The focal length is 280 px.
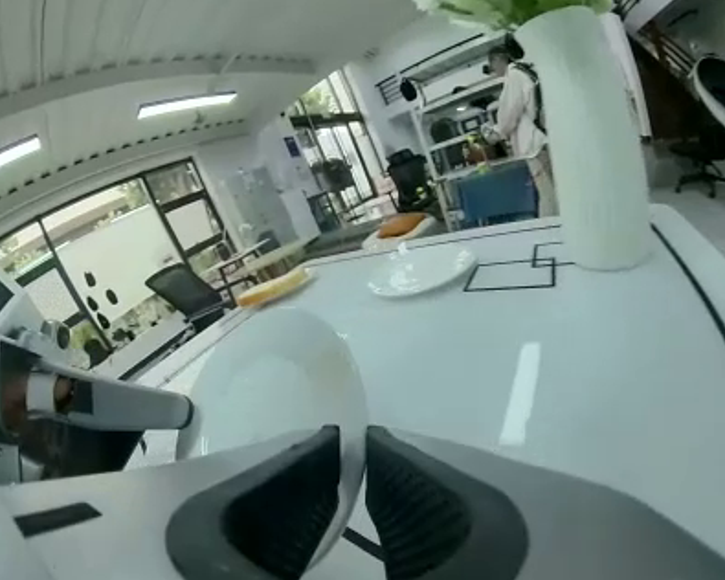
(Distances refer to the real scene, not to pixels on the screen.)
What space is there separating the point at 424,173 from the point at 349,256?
11.049 ft

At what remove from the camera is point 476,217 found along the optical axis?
7.125ft

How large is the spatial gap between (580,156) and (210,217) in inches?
200.97

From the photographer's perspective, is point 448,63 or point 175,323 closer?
point 448,63

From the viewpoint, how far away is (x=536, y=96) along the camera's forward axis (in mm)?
1433

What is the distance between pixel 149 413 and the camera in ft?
0.432

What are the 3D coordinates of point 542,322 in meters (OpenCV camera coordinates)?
(0.149, 0.026, 0.207)

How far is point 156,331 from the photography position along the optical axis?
349.4 cm

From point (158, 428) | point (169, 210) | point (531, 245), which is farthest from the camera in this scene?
point (169, 210)

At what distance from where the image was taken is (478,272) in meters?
0.328

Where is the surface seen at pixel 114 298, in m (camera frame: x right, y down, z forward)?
(-3.593, 0.110, 3.181)

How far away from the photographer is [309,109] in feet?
16.935

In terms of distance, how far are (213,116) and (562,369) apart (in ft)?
16.807

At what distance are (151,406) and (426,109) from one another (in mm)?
3400

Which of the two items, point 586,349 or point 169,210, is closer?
point 586,349

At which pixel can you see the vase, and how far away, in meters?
(582, 133), 0.184 meters

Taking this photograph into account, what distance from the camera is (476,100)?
261.1cm

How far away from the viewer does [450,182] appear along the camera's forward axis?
267.7 cm
